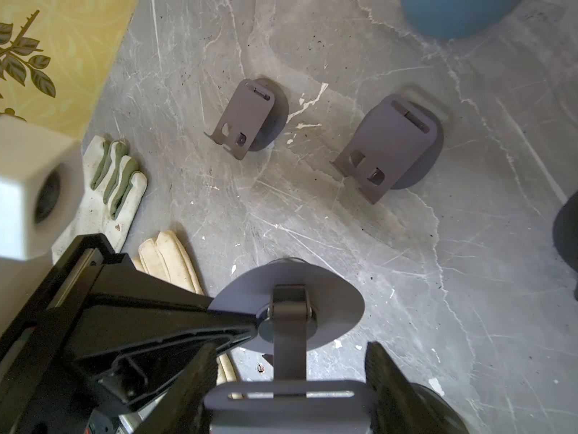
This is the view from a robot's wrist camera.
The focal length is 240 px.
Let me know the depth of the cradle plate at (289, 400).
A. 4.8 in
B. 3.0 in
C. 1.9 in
B
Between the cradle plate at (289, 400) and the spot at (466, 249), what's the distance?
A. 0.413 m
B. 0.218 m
B
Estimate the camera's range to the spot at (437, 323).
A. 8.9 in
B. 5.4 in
A
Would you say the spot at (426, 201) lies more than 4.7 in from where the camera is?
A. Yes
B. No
A
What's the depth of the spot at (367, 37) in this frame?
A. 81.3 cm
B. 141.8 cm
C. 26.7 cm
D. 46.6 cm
C
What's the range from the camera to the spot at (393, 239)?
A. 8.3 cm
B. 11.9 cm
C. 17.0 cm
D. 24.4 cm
D
